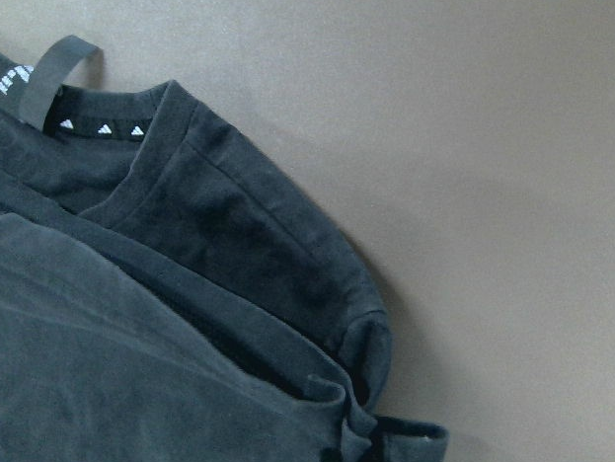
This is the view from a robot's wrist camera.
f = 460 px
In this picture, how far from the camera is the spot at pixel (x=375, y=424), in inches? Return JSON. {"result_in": 6.4}
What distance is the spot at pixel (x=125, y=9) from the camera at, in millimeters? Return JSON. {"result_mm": 230}
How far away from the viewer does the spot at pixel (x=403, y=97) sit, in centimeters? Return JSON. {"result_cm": 20.6}
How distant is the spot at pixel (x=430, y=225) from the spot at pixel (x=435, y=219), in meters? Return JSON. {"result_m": 0.003}
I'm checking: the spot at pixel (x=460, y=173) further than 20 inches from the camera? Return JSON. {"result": false}
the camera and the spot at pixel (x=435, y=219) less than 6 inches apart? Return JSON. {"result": false}
